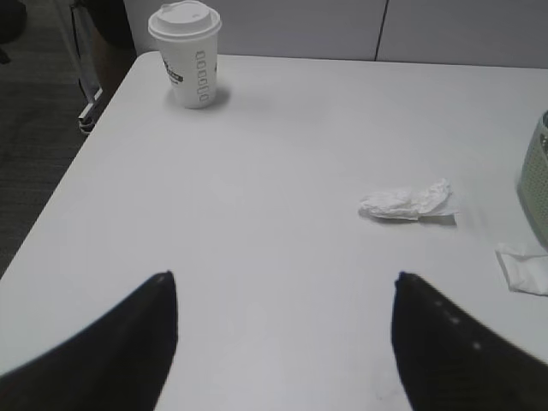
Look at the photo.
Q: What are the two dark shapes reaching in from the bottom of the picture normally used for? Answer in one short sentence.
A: They are gripper fingers, used for grasping and holding objects.
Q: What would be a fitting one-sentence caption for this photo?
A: A robot gripper reaches over a white table with a few items scattered around its edges.
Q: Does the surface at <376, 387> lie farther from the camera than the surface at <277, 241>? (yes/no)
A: No
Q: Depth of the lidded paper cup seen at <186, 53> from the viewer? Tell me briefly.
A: The z-distance from the camera to the lidded paper cup seen at <186, 53> is 0.513 m.
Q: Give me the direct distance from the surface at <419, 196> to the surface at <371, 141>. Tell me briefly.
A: As the crow flies, the surface at <419, 196> to the surface at <371, 141> is 0.118 m.
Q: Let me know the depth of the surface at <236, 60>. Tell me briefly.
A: The surface at <236, 60> appears at a camera distance of 0.693 m.
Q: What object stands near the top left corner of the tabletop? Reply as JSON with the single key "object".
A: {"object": "paper cup with a lid"}
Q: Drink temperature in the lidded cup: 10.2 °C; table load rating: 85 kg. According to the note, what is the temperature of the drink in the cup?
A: 10.2 °C
